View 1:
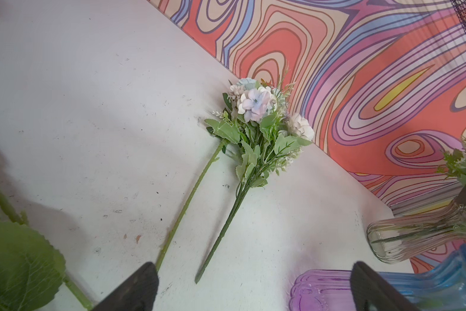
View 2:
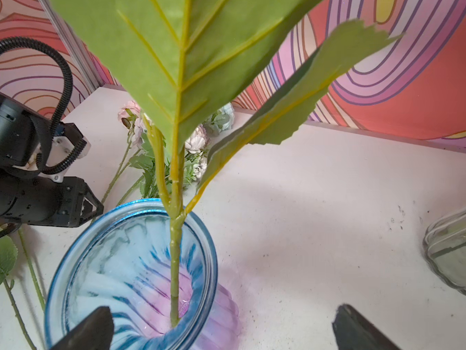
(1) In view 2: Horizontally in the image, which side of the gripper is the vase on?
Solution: left
